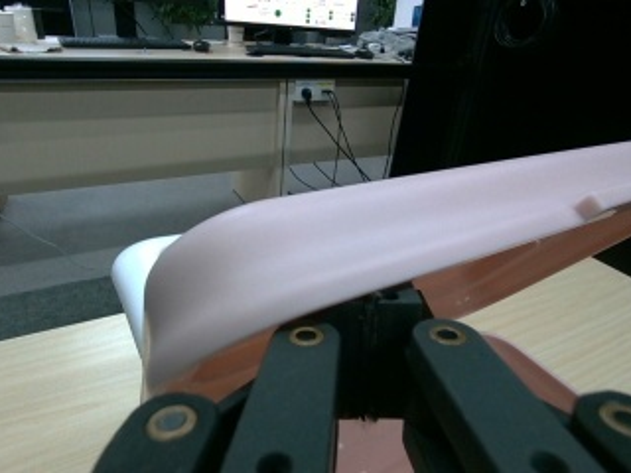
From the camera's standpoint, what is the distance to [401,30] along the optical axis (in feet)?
6.480

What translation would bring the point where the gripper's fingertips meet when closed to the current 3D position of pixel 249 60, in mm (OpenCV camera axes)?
(-165, -422, 889)

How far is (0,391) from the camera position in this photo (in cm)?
35.4

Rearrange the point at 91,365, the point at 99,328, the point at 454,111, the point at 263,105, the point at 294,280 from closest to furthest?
the point at 294,280 → the point at 91,365 → the point at 99,328 → the point at 454,111 → the point at 263,105

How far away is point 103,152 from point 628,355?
146.0 centimetres

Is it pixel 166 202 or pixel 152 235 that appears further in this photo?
pixel 166 202

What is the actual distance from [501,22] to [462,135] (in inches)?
13.30

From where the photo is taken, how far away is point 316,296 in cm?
7.8

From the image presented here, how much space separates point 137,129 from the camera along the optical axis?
141.0 centimetres

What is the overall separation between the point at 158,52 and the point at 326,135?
675 millimetres

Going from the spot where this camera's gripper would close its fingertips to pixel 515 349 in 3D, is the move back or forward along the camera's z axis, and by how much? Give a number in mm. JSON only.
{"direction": "forward", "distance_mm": 148}

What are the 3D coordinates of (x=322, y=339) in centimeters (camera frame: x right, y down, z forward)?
(0.1, 1.7, 7.1)

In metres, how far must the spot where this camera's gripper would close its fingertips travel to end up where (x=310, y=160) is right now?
1.672

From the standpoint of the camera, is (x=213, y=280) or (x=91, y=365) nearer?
(x=213, y=280)

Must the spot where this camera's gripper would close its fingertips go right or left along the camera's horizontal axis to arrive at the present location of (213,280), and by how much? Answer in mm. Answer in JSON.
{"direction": "left", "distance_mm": 29}

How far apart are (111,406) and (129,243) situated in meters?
1.524

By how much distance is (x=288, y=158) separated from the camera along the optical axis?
1.701 m

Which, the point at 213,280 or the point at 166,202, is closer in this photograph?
the point at 213,280

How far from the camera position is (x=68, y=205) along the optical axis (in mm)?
2007

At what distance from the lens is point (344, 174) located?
6.387ft

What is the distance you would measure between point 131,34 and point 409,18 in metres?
1.387

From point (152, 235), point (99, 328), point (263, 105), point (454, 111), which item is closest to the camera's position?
point (99, 328)

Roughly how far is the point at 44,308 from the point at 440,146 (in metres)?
1.425

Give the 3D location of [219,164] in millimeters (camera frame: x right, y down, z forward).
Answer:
(-357, -268, 1598)

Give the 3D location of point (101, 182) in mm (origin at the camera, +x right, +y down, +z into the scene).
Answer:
(-725, -184, 1444)

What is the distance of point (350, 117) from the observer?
172.0cm

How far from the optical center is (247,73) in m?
0.994
